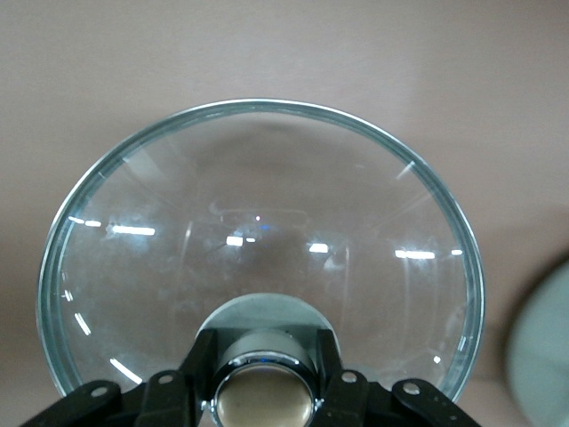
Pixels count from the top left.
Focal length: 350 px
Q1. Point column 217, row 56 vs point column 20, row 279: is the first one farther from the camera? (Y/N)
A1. N

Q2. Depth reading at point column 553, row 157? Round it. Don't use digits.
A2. thirty-one centimetres

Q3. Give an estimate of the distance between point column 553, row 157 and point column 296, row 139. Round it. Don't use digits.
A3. twenty-three centimetres

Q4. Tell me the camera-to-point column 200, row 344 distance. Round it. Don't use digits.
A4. fourteen centimetres

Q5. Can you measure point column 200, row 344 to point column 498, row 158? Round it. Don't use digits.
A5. thirty centimetres

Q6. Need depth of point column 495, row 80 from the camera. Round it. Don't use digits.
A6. twenty-eight centimetres

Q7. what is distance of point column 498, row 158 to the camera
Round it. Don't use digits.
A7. thirty centimetres

